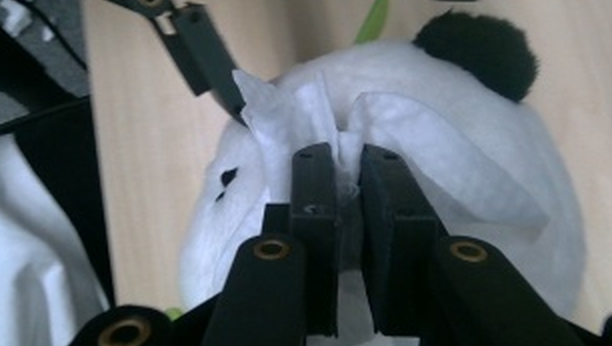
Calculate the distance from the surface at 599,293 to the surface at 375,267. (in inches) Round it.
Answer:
7 in
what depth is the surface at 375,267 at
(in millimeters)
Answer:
82 mm
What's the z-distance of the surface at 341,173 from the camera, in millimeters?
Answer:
99 mm
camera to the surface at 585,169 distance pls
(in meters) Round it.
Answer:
0.21 m
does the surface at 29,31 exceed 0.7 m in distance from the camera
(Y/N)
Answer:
Y
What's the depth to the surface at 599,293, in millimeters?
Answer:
202 mm
